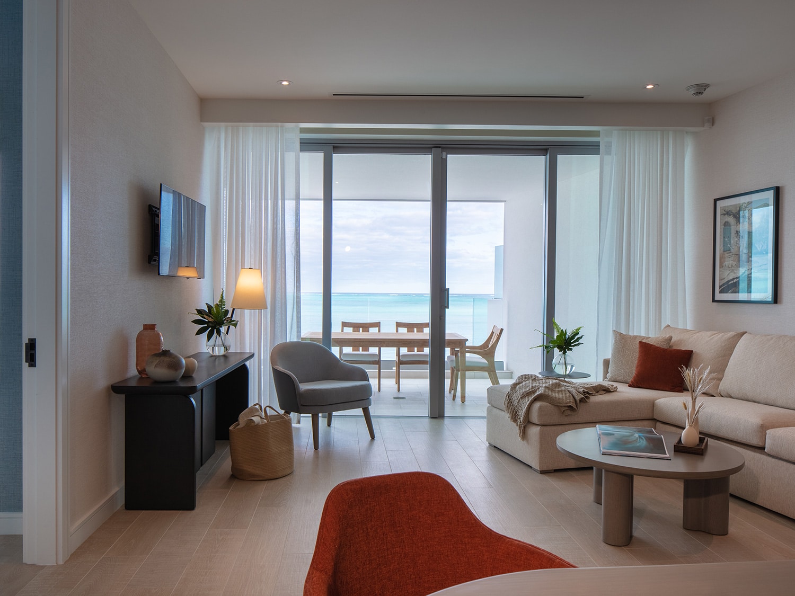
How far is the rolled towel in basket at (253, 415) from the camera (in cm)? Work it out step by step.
Opposite edges: (238, 422), (264, 415)
Actual span: about 17.6 cm
Span in the image = sqrt((264 - 238)^2 + (422 - 415)^2) = 27 px
Focal length: about 570 px
Distance = focal length * actual span / span in the image = 570 * 17.6 / 27 = 371.6 cm
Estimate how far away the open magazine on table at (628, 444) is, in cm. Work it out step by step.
Opposite edges: (598, 439), (665, 445)
Actual span: about 34.9 cm
Span in the image = sqrt((665 - 598)^2 + (445 - 439)^2) = 67 px
Distance = focal length * actual span / span in the image = 570 * 34.9 / 67 = 296.9 cm
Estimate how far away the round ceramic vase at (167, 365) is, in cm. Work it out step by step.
Opposite edges: (145, 365), (185, 365)
Actual span: about 21.3 cm
Span in the image = 185 - 145 = 40 px
Distance = focal length * actual span / span in the image = 570 * 21.3 / 40 = 303.5 cm
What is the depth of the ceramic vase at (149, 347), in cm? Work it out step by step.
Opposite edges: (147, 323), (146, 376)
Actual span: about 29.7 cm
Span in the image = sqrt((147 - 146)^2 + (376 - 323)^2) = 53 px
Distance = focal length * actual span / span in the image = 570 * 29.7 / 53 = 319.4 cm
